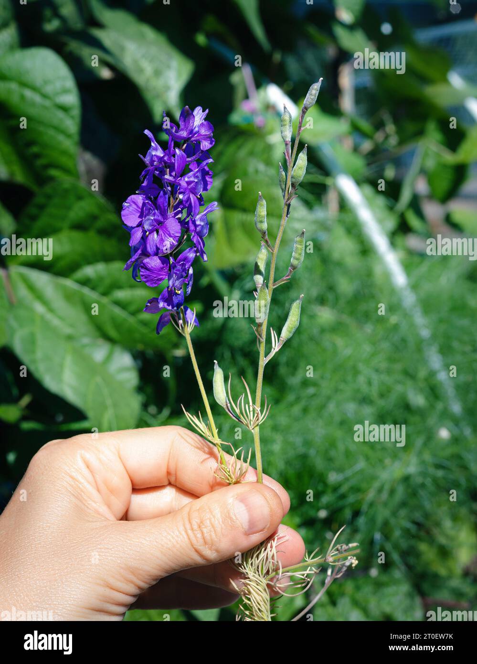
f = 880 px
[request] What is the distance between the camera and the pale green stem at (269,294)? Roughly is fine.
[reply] Around 34 cm.
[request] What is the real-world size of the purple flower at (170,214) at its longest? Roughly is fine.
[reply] Around 8 cm.
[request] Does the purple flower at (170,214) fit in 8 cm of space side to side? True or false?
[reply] True.
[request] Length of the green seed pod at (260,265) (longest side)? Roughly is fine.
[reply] Around 2 cm.
